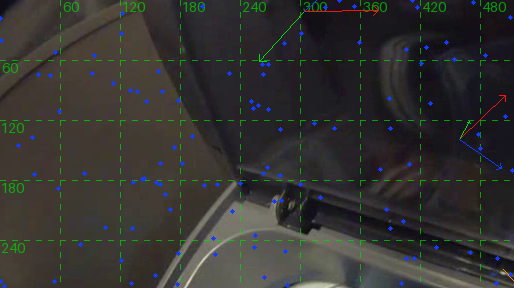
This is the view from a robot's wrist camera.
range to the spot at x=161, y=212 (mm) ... 274
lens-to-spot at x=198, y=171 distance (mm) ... 298
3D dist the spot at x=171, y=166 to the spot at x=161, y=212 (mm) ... 45
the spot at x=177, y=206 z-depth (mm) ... 286
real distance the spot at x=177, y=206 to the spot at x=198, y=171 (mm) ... 41
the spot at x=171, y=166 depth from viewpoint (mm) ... 278
